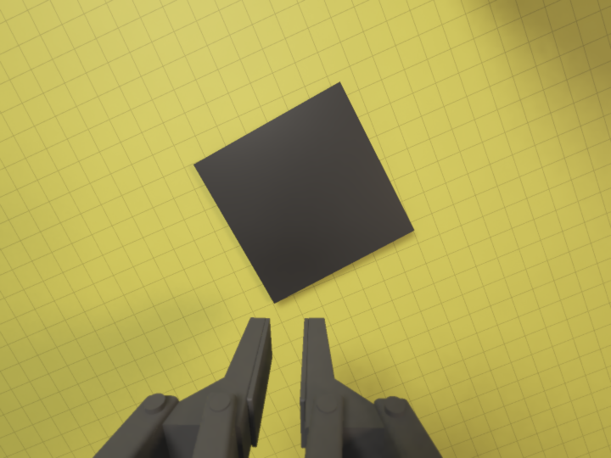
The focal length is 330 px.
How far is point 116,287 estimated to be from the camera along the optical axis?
0.168 meters

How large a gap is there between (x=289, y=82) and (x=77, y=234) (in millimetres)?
129

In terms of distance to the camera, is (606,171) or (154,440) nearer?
(154,440)

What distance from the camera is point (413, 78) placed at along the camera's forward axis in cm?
15.4

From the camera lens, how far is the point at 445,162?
0.160 m

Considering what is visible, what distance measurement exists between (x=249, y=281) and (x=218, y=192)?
1.85 inches

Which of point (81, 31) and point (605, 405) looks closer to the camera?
point (81, 31)

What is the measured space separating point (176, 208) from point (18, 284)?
92 mm

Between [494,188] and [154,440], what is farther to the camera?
[494,188]

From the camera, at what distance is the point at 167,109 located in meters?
0.156

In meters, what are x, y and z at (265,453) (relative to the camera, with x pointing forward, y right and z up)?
(0.182, -0.022, -0.124)

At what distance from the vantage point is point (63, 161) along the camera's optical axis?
159 millimetres

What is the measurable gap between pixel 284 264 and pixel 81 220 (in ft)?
0.339

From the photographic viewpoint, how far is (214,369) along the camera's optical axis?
0.175 m

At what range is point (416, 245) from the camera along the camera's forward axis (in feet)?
0.543

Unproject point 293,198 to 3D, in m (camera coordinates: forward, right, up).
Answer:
(0.157, -0.006, 0.014)

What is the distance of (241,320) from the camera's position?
171 millimetres
